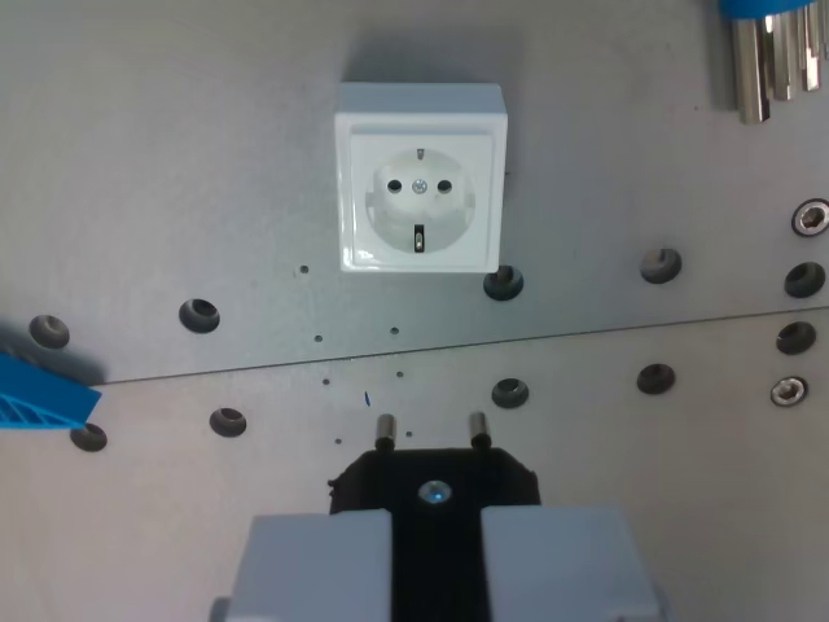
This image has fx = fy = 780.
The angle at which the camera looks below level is 61 degrees.
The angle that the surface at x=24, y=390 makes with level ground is 87 degrees.
